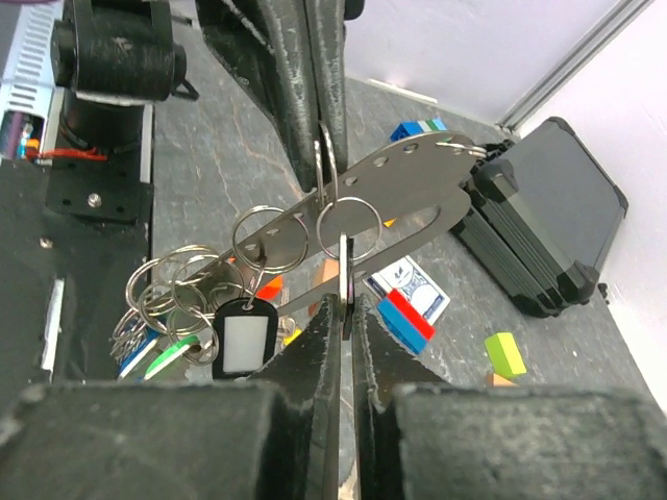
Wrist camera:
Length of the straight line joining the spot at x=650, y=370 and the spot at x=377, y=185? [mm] approximately 756 mm
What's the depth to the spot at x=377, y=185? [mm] approximately 132 mm
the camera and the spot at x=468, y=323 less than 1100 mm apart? yes
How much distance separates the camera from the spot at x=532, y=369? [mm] approximately 555 mm
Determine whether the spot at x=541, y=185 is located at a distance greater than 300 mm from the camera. yes
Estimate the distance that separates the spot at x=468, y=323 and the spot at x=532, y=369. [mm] approximately 105 mm
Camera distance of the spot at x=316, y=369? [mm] approximately 86 mm
